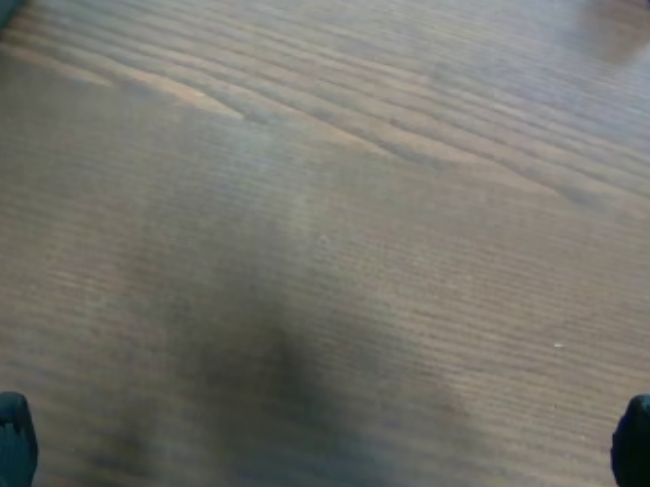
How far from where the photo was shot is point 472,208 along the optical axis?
0.280 m

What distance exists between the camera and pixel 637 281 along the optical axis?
0.277 meters

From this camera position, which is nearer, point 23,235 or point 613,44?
point 23,235

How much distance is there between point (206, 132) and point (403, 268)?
0.106m

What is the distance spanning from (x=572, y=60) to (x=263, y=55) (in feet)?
0.638

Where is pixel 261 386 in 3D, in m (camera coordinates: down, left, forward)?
(0.049, 0.022, 0.210)

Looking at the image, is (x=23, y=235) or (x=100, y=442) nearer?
(x=100, y=442)

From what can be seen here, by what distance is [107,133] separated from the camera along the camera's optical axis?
0.257m

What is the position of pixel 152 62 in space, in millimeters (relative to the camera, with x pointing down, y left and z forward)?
(-87, 83, 288)

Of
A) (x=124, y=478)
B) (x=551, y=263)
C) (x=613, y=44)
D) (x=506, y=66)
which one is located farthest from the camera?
(x=613, y=44)

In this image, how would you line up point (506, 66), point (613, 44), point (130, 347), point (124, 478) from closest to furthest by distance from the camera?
point (124, 478) → point (130, 347) → point (506, 66) → point (613, 44)

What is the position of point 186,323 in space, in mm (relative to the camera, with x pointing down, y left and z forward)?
(28, 49, 217)

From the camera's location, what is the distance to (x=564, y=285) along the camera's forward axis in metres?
0.266

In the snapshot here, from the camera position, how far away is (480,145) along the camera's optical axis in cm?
30.7

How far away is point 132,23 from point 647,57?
1.055 feet

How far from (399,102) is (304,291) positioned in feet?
0.418

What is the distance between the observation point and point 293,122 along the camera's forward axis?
286 millimetres

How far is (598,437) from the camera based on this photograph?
22.8 centimetres

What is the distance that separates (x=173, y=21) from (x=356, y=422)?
0.721 ft

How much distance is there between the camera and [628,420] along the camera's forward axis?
94 millimetres

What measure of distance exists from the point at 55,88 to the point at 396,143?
0.158m

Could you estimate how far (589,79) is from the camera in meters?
0.361

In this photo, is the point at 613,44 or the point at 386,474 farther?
the point at 613,44
